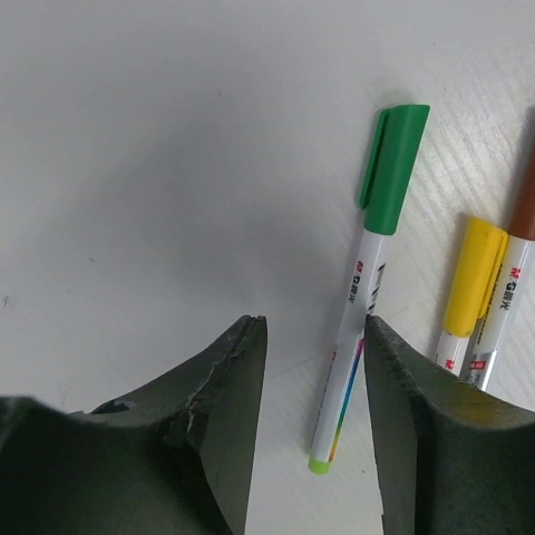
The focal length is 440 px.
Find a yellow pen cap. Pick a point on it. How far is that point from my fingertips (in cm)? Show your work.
Where the fingertips would meet: pixel (314, 325), depth: about 14.9 cm
Yellow pen cap: pixel (485, 240), depth: about 14.2 cm
Ahead = object depth - fingertip depth = 14.2 - 14.9 = -0.7 cm
Right of the fingertips: about 5.6 cm
Down from the fingertips: about -2.8 cm
Straight-line distance = sqrt(ahead^2 + right^2 + down^2) = sqrt((-0.7)^2 + 5.6^2 + (-2.8)^2) = 6.3 cm
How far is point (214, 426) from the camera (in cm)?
7.8
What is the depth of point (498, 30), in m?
0.13
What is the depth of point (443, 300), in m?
0.16
